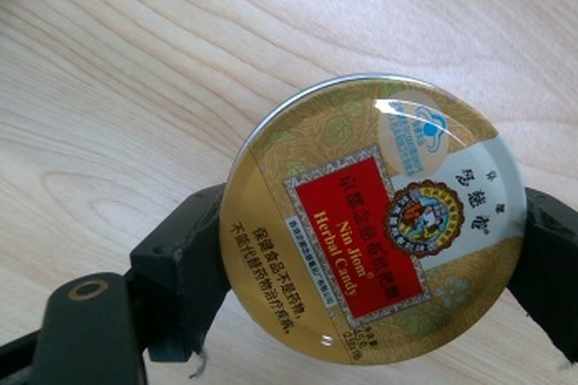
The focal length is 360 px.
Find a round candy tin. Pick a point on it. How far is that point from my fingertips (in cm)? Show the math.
Where the fingertips would meet: at (365, 206), depth ≈ 11.2 cm
Round candy tin: at (372, 213), depth ≈ 7.0 cm
Ahead = object depth − fingertip depth = 7.0 − 11.2 = -4.2 cm
Right of the fingertips ≈ -0.2 cm
Down from the fingertips ≈ -0.1 cm
Straight-line distance = √(ahead² + right² + down²) = √((-4.2)² + (-0.2)² + (-0.1)²) = 4.2 cm
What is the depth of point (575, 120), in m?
0.142
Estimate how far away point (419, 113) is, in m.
0.065
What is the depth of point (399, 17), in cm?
13.3
